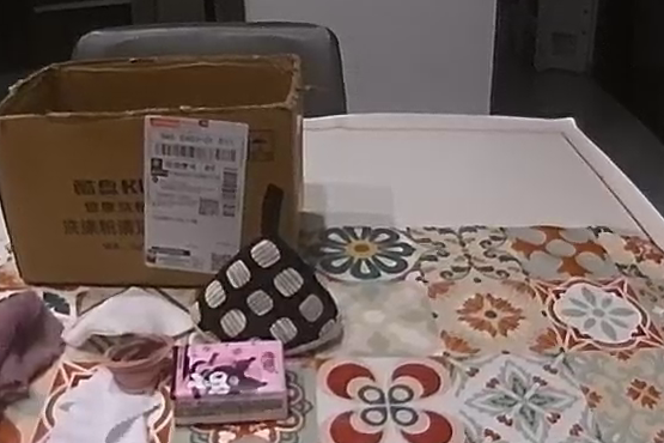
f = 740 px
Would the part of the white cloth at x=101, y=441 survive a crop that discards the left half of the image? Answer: no
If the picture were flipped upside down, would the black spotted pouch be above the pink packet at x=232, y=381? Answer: no
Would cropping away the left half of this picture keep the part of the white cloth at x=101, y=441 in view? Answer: no
